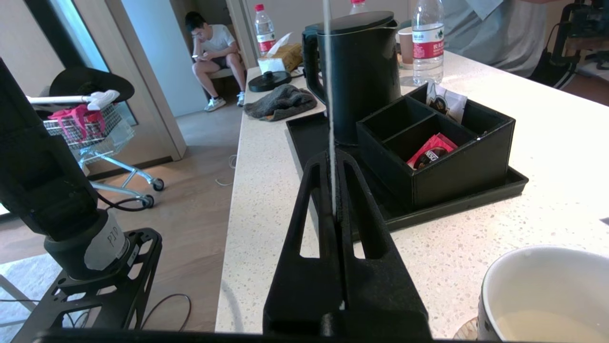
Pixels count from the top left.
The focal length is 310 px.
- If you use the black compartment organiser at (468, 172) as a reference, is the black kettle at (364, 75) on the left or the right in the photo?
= left
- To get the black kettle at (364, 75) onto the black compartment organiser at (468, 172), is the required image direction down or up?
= down
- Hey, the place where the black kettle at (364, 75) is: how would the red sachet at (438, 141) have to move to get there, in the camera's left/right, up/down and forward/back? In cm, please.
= left 7.5, up 10.6 and forward 8.3
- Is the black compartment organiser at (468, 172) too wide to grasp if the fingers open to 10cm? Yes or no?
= yes
